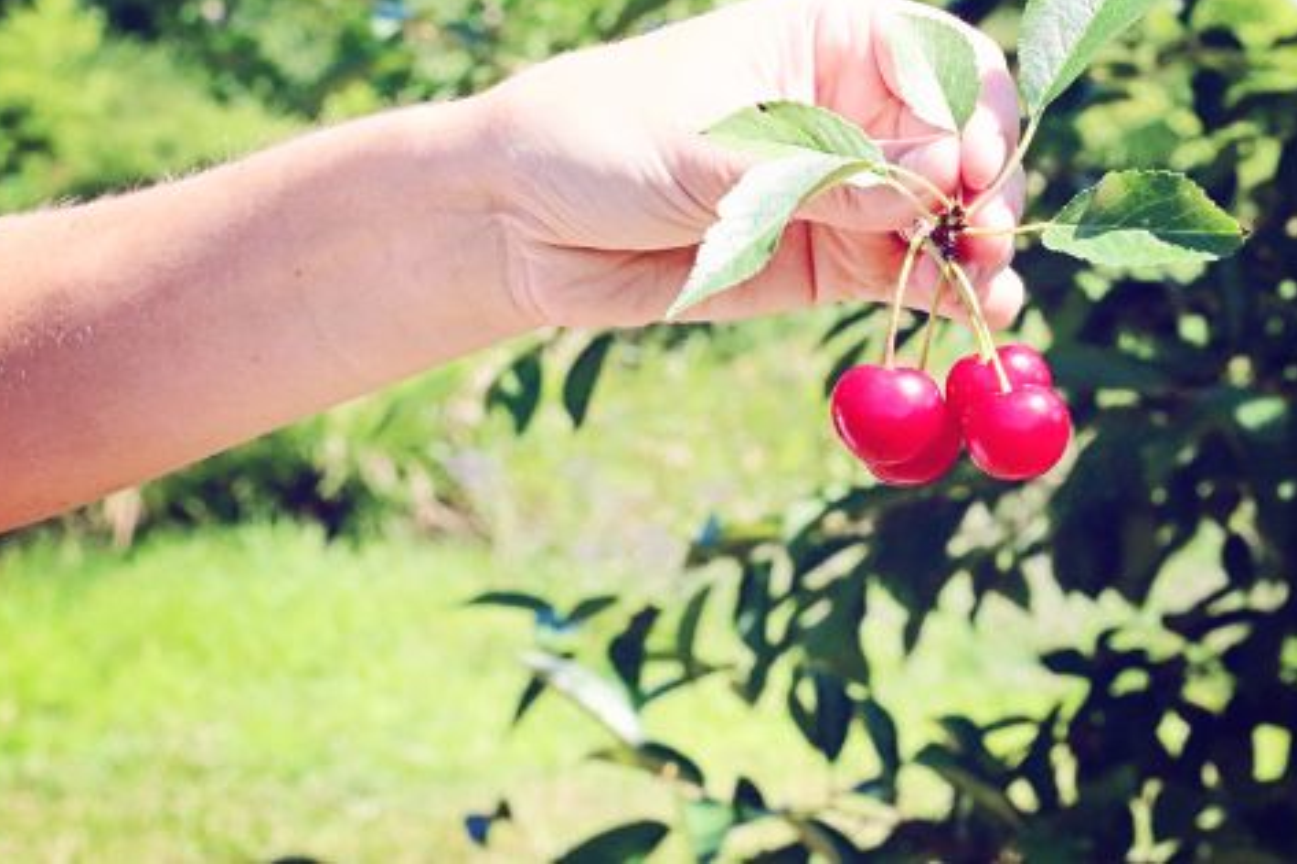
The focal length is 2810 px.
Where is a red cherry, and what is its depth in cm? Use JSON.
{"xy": [887, 412], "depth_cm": 49.4}
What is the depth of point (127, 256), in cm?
65.2
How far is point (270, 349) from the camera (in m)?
0.646
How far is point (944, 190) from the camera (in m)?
0.519
